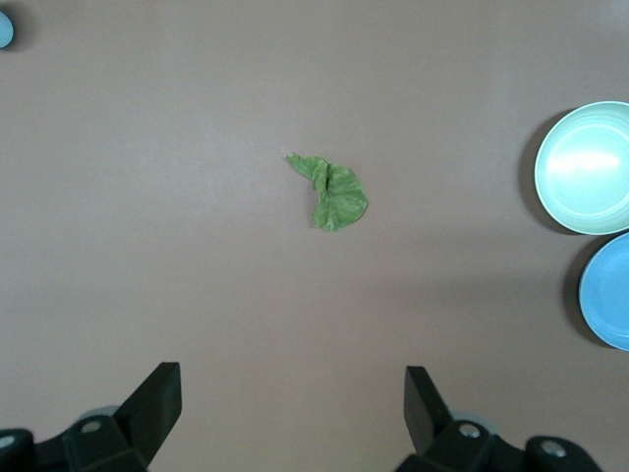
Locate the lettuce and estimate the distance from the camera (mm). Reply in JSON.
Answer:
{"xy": [333, 192], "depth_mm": 611}

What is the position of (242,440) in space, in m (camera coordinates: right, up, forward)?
(-0.135, -0.359, 0.680)

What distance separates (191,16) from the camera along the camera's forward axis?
604 mm

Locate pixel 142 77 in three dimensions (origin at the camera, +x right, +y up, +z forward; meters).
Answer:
(-0.286, 0.267, 0.618)

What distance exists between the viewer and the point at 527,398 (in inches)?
25.28

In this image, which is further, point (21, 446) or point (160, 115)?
point (160, 115)

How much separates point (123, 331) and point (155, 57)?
0.469 metres

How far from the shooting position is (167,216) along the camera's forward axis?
64.2 cm

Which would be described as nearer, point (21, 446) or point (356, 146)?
point (21, 446)

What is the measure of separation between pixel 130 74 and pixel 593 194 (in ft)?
2.506

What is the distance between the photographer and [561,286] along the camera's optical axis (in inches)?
24.35

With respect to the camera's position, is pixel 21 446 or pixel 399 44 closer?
pixel 21 446

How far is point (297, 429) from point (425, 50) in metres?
0.667

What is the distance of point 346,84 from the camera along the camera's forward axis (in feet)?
1.974

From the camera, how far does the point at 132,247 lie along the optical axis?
0.651 metres

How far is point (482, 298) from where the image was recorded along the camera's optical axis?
62.8cm

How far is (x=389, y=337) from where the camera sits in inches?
25.35
